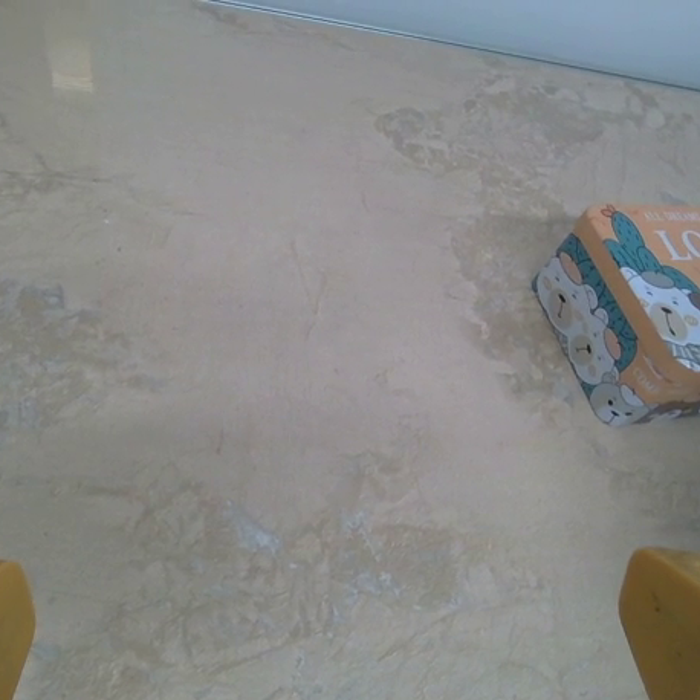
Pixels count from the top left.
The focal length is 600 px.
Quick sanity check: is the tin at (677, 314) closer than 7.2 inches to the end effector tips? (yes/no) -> no
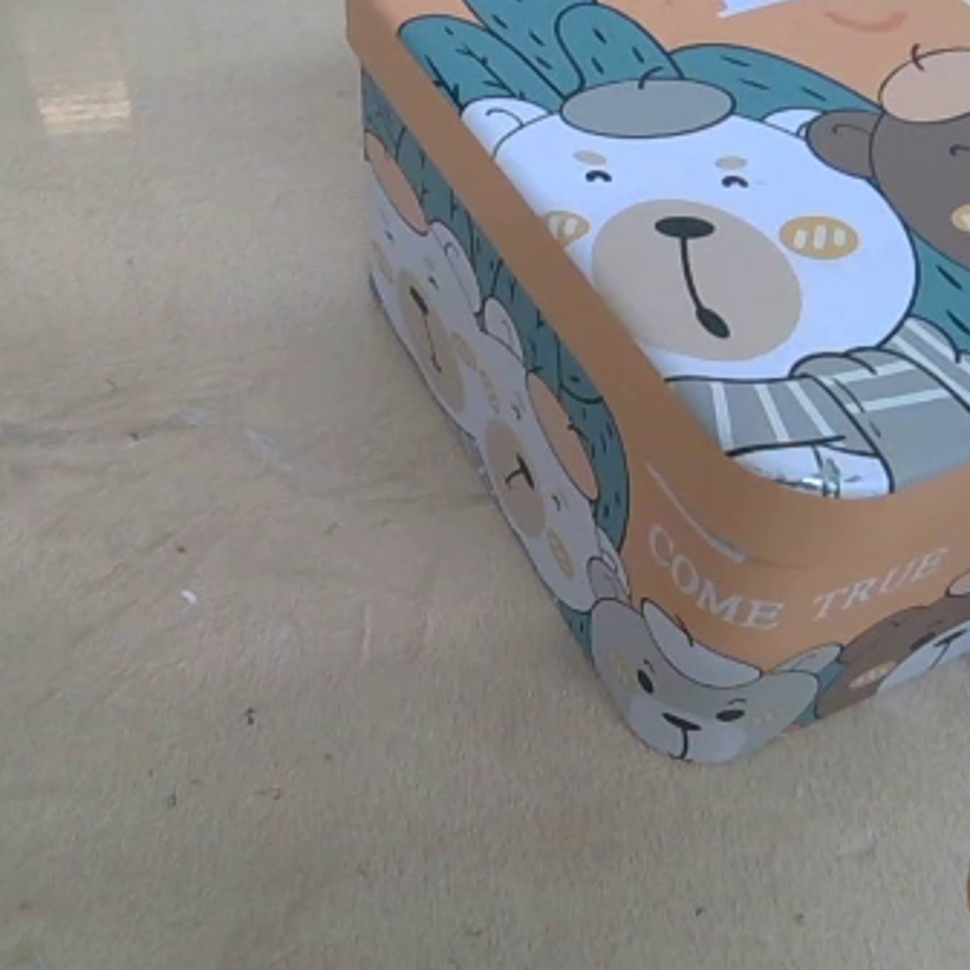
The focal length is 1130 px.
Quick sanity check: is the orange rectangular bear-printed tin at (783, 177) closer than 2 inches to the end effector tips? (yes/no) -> no
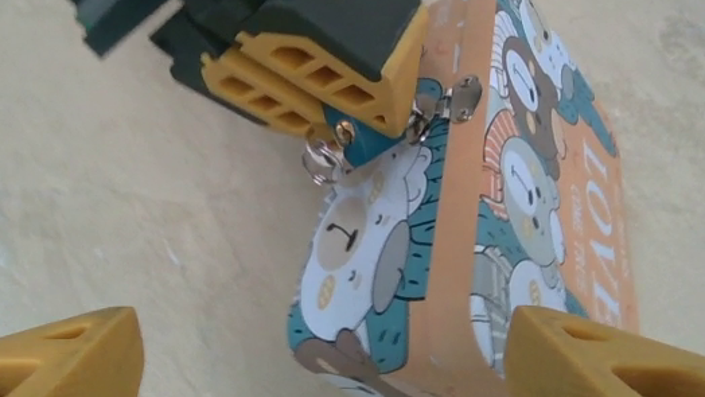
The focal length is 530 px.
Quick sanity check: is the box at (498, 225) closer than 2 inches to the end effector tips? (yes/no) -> no
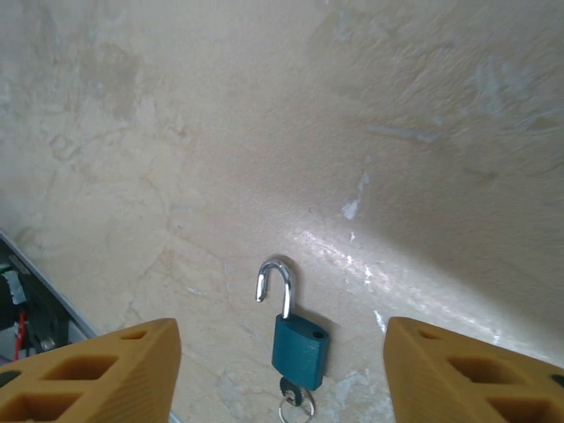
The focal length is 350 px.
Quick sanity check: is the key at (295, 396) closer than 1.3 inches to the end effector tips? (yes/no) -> no
